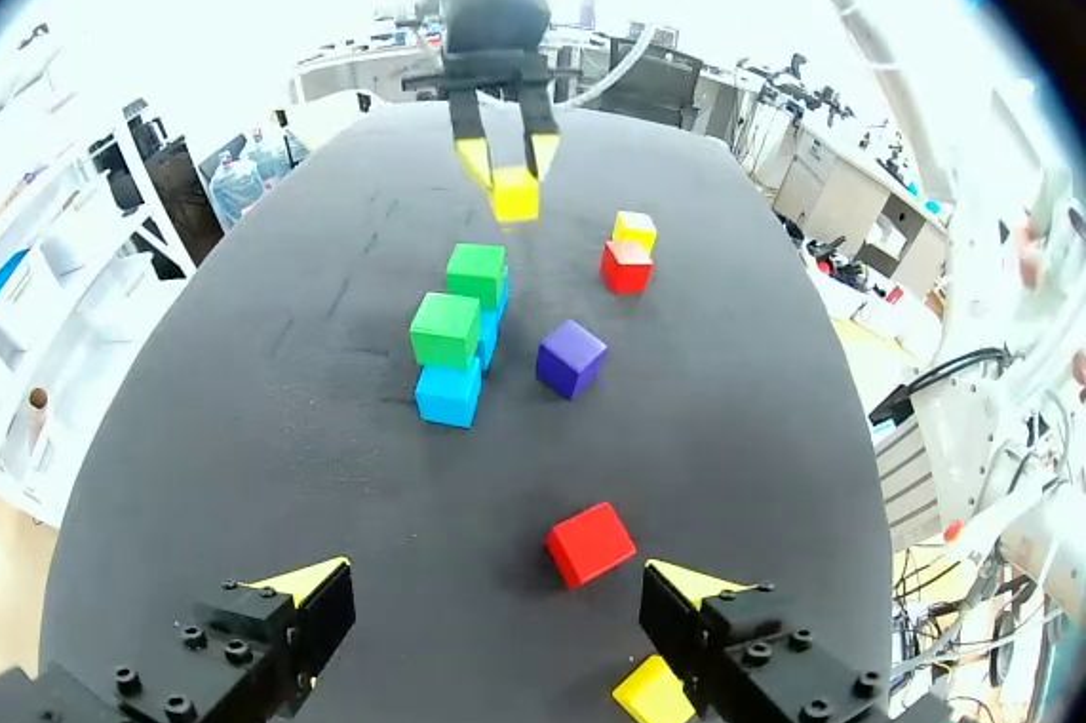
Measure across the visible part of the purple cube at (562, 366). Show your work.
Actual size ≈ 4.1 cm
Opposite edges: (548, 386), (589, 333)
Size in pixels = √((589 − 548)² + (386 − 333)²) = 67 px
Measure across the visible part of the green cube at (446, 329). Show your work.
Actual size ≈ 4.0 cm
Opposite edges: (446, 293), (446, 366)
Size in pixels = 366 − 293 = 73 px
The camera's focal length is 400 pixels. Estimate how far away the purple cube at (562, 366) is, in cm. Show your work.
Depth = focal length × actual size ÷ size in pixels = 400 × 4.1 ÷ 67 = 24.5 cm
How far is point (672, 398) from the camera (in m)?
0.248
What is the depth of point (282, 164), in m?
1.536
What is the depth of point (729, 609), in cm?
6.3
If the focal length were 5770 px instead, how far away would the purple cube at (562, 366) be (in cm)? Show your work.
Depth = focal length × actual size ÷ size in pixels = 5770 × 4.1 ÷ 67 = 353.1 cm
